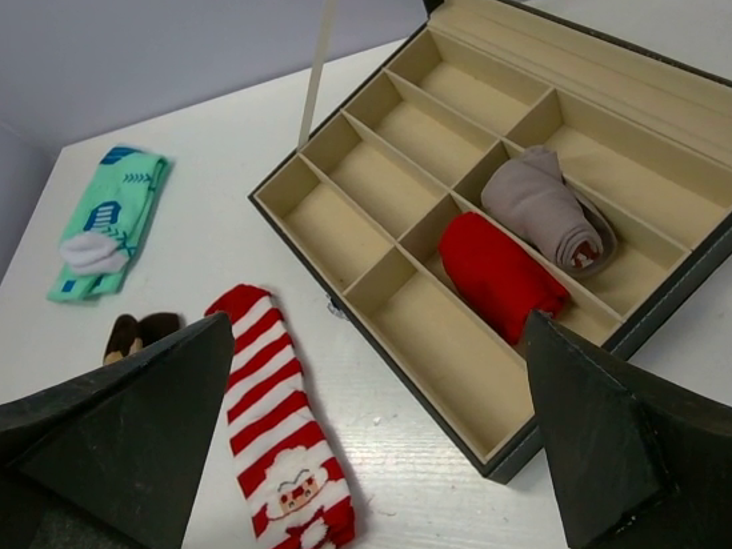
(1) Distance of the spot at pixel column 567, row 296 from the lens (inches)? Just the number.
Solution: 13.7
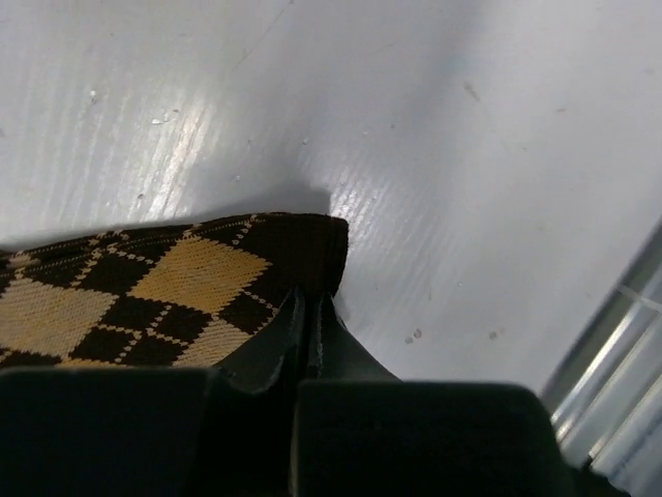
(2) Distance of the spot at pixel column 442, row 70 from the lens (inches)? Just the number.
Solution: 6.0
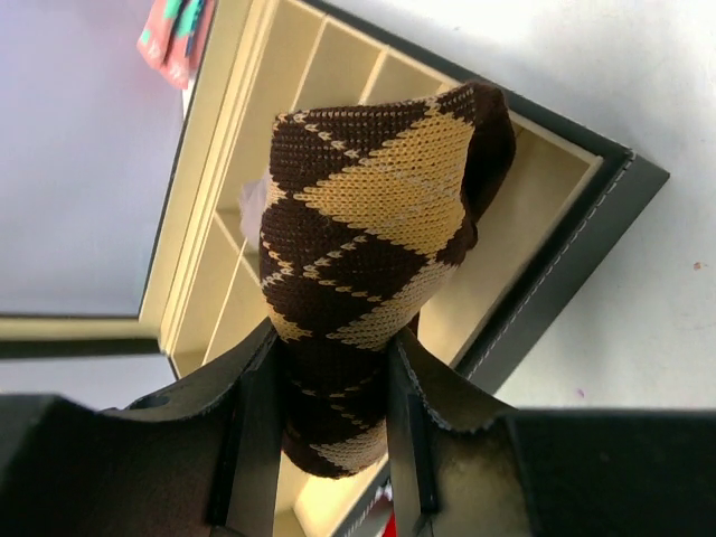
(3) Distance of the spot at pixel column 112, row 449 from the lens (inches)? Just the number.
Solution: 1.8
